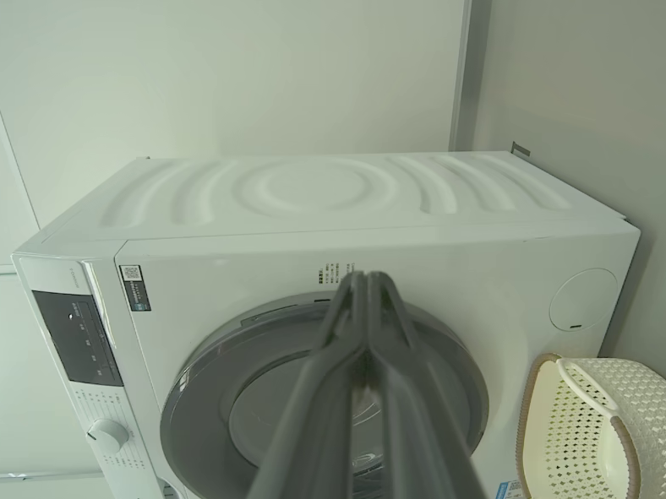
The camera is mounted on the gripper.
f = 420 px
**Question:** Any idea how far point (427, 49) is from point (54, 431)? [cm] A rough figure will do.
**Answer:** That's roughly 174 cm.

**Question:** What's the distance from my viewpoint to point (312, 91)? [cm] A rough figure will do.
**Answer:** Somewhere near 108 cm.

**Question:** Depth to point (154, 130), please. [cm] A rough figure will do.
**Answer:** The depth is 112 cm.

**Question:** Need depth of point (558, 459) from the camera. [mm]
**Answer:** About 660 mm from the camera.

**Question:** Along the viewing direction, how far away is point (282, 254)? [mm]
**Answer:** I'd say 513 mm.

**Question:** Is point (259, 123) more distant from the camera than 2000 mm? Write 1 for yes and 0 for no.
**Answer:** 0

